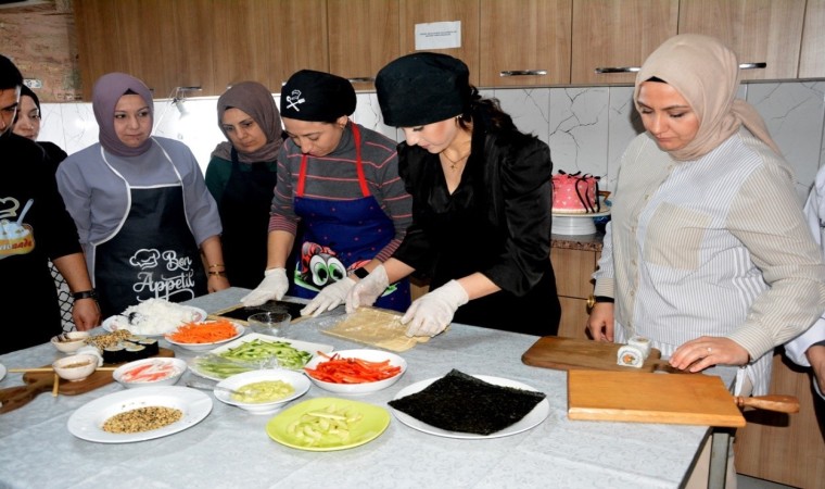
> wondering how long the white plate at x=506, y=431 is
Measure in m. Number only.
0.26
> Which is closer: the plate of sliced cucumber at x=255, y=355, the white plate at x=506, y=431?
white plate
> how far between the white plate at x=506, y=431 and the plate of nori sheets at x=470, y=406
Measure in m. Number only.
0.11
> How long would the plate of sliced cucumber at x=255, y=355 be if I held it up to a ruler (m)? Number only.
0.28
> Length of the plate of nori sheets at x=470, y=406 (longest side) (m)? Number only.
0.27
